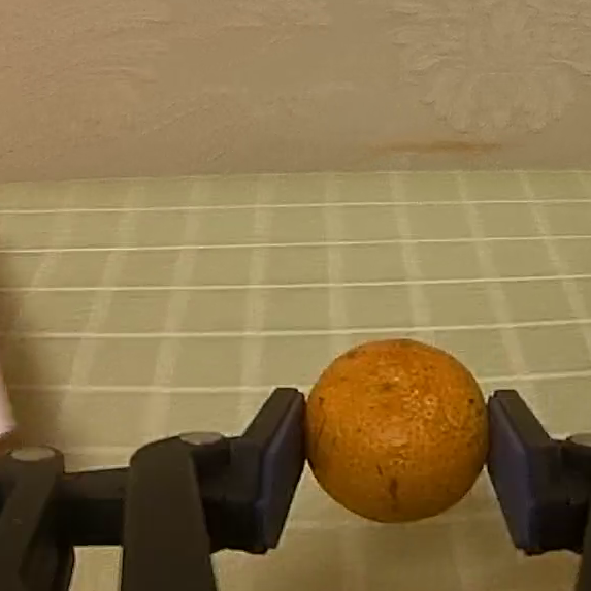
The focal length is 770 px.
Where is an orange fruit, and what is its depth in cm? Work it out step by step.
Pixel: (397, 416)
Edges: (305, 430), (487, 430)
Apparent size = 487 - 305 = 182 px
Physical size ≈ 3.2 cm
Distance = focal length · physical size / apparent size = 770 · 3.2 / 182 = 13.5 cm
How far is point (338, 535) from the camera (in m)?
0.235
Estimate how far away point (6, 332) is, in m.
0.312
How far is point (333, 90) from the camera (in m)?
0.441
